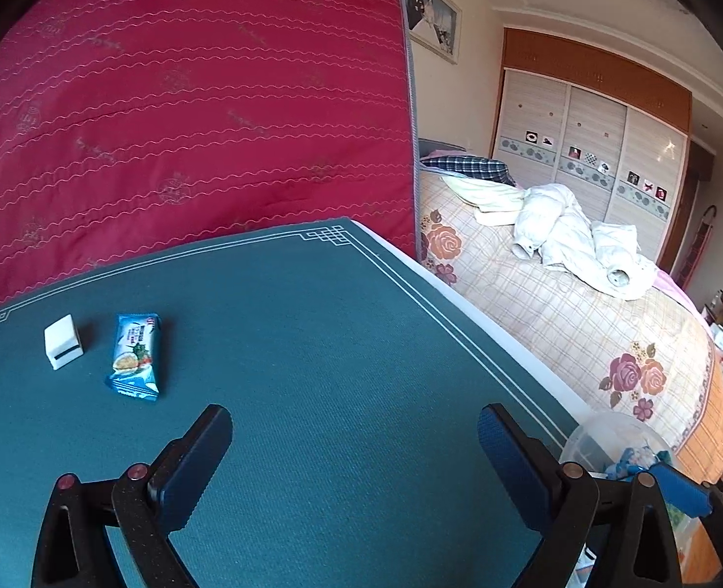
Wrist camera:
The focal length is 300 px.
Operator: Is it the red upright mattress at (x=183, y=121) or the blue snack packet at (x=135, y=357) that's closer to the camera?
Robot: The blue snack packet
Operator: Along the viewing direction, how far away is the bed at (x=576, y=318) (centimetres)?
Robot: 77.1 centimeters
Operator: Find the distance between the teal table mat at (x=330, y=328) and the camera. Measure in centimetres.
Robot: 30.8 centimeters
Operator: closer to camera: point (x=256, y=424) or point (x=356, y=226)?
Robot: Point (x=256, y=424)
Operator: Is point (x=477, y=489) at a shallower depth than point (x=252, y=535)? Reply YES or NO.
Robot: NO
